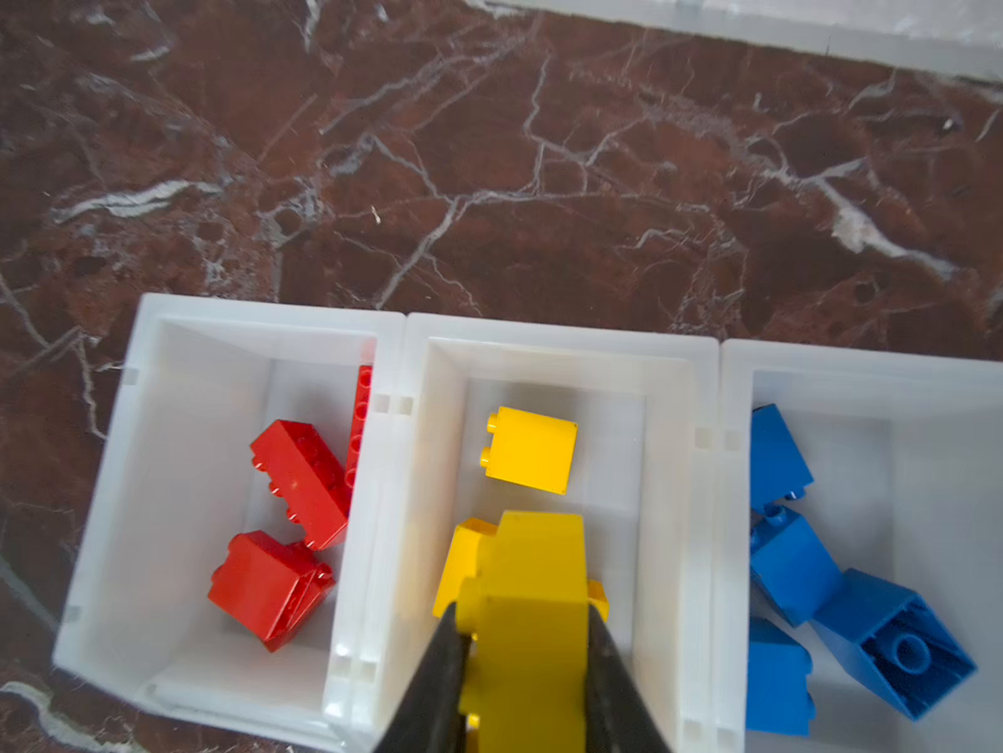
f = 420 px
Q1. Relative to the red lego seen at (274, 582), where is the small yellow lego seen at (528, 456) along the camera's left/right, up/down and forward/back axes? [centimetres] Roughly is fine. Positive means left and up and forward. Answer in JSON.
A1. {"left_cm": -12, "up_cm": 6, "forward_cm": 0}

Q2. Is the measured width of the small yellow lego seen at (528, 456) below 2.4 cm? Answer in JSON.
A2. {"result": false}

